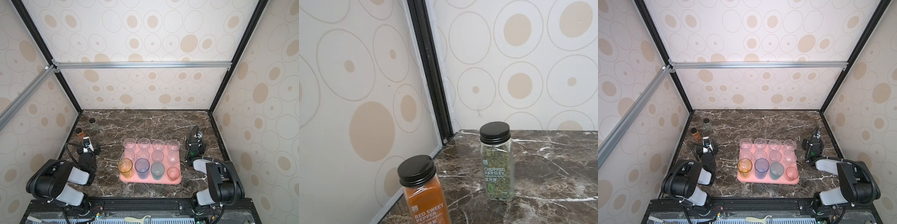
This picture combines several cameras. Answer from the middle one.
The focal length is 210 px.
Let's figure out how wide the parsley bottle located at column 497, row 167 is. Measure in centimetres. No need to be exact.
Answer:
4 cm.
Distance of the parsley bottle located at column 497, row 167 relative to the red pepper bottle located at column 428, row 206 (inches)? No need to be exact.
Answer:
4 in.
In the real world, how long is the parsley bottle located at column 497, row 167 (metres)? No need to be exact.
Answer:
0.11 m.
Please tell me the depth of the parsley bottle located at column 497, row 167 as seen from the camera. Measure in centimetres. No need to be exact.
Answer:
29 cm.
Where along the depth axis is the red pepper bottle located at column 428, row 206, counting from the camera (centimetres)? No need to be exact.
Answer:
24 cm.
